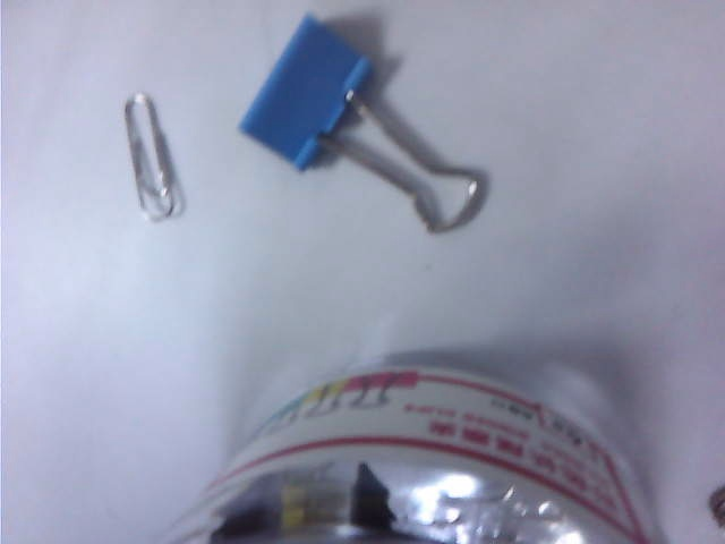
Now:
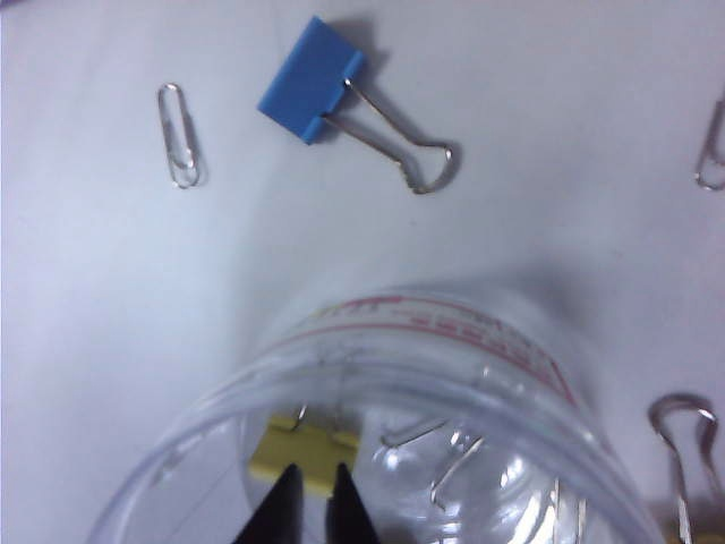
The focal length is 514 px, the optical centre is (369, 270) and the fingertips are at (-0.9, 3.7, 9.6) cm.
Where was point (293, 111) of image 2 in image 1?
[284, 131]
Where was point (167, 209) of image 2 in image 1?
[136, 244]
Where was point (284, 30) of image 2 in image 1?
[276, 33]
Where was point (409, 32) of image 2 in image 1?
[424, 34]
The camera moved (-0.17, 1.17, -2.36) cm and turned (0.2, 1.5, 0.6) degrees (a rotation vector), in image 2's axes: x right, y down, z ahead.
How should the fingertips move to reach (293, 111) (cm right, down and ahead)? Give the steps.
Same point in image 1: (284, 131)
Lens distortion: small
Without the rotation = (284, 131) rotated by (-0.2, -1.5, -0.6) degrees = (269, 133)
Disparity in x = 269 - 293 = -24 px
Pixels from centre = 269 - 369 = -100 px
Depth = (focal length * move right - pixels from centre * move ahead) / disparity = (514 * (-0.17) - (-100) * (-2.36)) / (-24) = (-87.38 - 236) / (-24) = -323.38 / (-24) = 13.5 cm
Right of the camera = (x - centre x) * depth / focal length = (293 - 369) * 13.5 / 514 = -2.0 cm
Down from the camera = (y - centre y) * depth / focal length = (111 - 270) * 13.5 / 514 = -4.2 cm
Offset = (right, down, depth) - fingertips = (-2.0, -4.2, 13.5) - (-0.9, 3.7, 9.6) = (-1.1, -7.9, 3.9) cm
Would the fingertips close on that exact spot? no
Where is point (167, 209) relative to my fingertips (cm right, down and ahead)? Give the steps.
Same point in image 1: (136, 244)
Lens distortion: small
Without the rotation = (136, 244) rotated by (-0.2, -1.5, -0.6) degrees = (119, 248)
Disparity in x = 119 - 167 = -48 px
Pixels from centre = 119 - 369 = -250 px
Depth = (focal length * move right - pixels from centre * move ahead) / disparity = (514 * (-0.17) - (-250) * (-2.36)) / (-48) = (-87.38 - 590) / (-48) = -677.38 / (-48) = 14.1 cm
Right of the camera = (x - centre x) * depth / focal length = (167 - 369) * 14.1 / 514 = -5.5 cm
Down from the camera = (y - centre y) * depth / focal length = (209 - 270) * 14.1 / 514 = -1.7 cm
Offset = (right, down, depth) - fingertips = (-5.5, -1.7, 14.1) - (-0.9, 3.7, 9.6) = (-4.6, -5.4, 4.5) cm
Would the fingertips close on that exact spot? no
